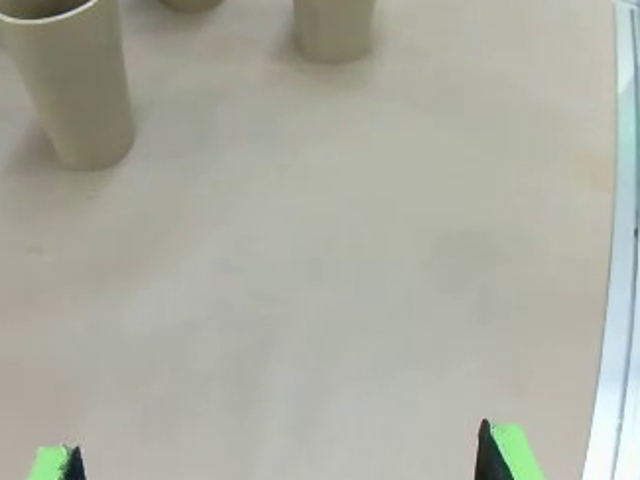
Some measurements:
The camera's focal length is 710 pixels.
what is distance of point column 152, row 225 to the camera
About 0.517 m from the camera.
Give the depth of point column 89, row 445 relative to the camera.
0.420 m, roughly.
Depth of point column 65, row 101 from the viewer?
Approximately 0.472 m.
How far apart are point column 65, row 101 and point column 152, row 225 in real space, point to point?
Estimated: 0.112 m.
Farther one, point column 449, row 329 or point column 516, row 12?
It would be point column 516, row 12.
